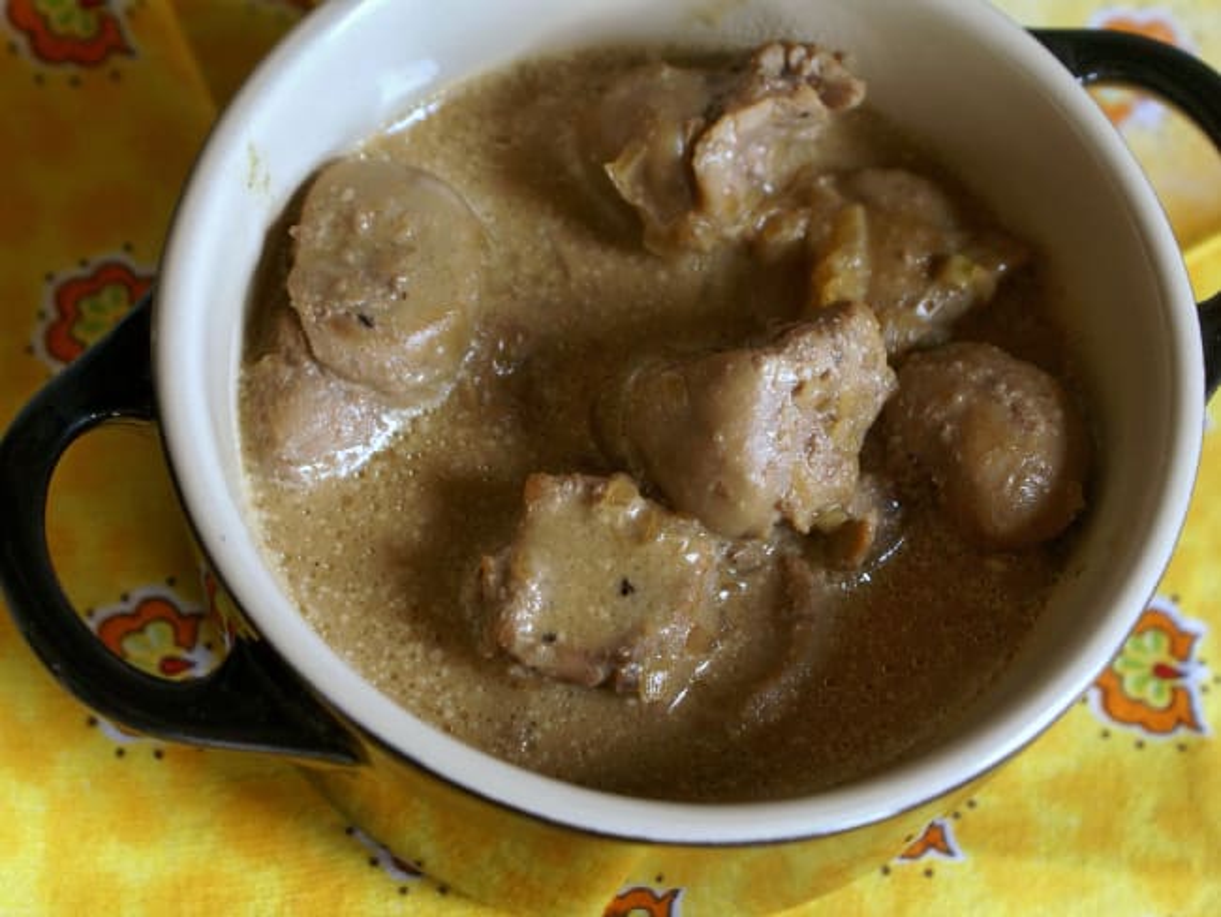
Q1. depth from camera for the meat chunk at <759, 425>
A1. 12 in

